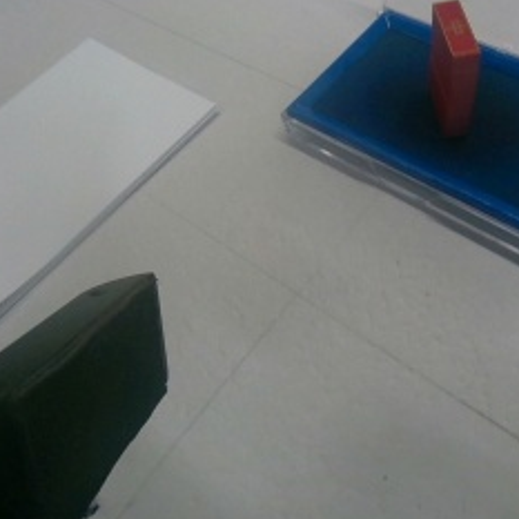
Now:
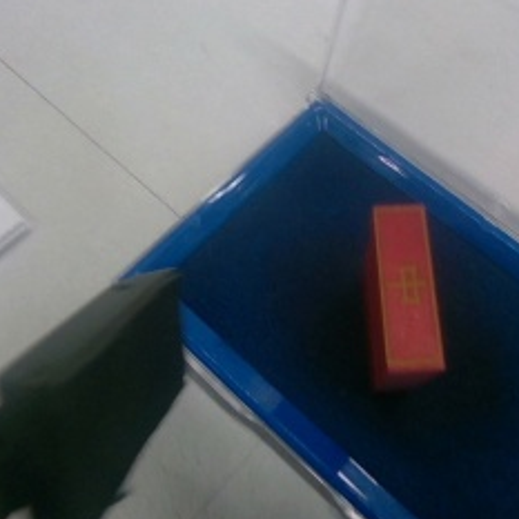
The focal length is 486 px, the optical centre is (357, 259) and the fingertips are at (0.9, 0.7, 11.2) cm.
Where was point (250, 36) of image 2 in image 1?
out of view
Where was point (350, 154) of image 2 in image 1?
[410, 37]
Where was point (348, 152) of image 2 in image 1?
[408, 36]
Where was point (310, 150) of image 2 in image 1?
[385, 39]
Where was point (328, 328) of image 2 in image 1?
[410, 114]
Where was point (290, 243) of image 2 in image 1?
[381, 82]
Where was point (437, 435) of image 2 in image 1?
[486, 153]
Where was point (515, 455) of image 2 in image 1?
out of view
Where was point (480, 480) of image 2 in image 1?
[517, 169]
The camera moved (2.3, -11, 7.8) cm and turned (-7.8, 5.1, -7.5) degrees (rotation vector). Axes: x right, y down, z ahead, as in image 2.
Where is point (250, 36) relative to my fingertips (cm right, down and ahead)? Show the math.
Same point in image 1: out of view, so can't triangulate
Depth by eye: about 18.3 cm
Right of the camera = (x - centre x) * depth / focal length = (250 - 357) * 18.3 / 486 = -4.0 cm
Down from the camera = (y - centre y) * depth / focal length = (36 - 259) * 18.3 / 486 = -8.4 cm
Offset = (right, down, depth) - fingertips = (-4.0, -8.4, 18.3) - (0.9, 0.7, 11.2) = (-4.9, -9.1, 7.1) cm
Between the fingers? no
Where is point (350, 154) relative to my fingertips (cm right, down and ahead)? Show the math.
Same point in image 1: (410, 37)
Lens distortion: small
Without the rotation = (410, 37) rotated by (7.8, -5.1, 7.5) degrees = (404, -39)
Shift in y = -39 - 154 = -193 px
Pixels from centre = -39 - 259 = -298 px
Depth = (focal length * move down - pixels from centre * move ahead) / shift = (486 * (-11) - (-298) * 7.8) / (-193) = (-5346 - (-2324.4)) / (-193) = -3021.6 / (-193) = 15.7 cm
Right of the camera = (x - centre x) * depth / focal length = (350 - 357) * 15.7 / 486 = -0.2 cm
Down from the camera = (y - centre y) * depth / focal length = (154 - 259) * 15.7 / 486 = -3.4 cm
Offset = (right, down, depth) - fingertips = (-0.2, -3.4, 15.7) - (0.9, 0.7, 11.2) = (-1.1, -4.1, 4.5) cm
Between the fingers? no
